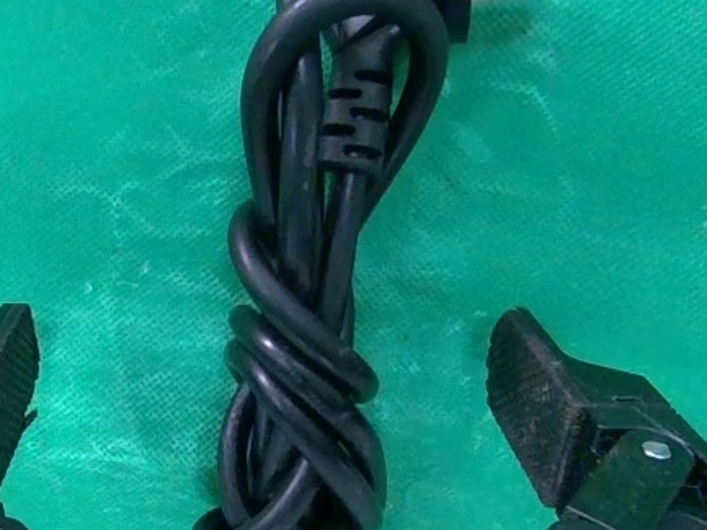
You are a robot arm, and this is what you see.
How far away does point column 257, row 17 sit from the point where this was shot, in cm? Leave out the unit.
17.1

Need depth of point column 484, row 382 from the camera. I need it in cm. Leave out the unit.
19.4

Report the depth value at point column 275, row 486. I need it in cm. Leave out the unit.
16.8

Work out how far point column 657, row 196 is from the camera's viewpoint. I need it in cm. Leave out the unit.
18.9

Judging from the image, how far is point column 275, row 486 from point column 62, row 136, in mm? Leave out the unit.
105

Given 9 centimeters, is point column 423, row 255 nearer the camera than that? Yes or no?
No

